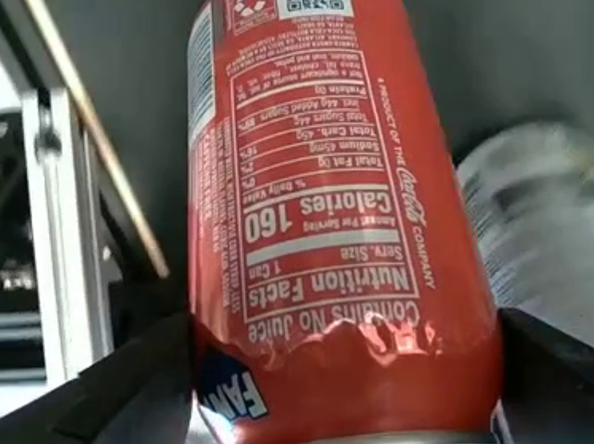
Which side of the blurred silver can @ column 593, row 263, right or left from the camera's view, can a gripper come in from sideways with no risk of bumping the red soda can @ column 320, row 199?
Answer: Right
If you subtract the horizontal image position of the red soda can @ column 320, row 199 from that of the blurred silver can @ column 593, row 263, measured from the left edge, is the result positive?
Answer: Yes
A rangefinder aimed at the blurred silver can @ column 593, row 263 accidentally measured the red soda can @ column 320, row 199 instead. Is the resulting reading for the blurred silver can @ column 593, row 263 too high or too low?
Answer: Too low
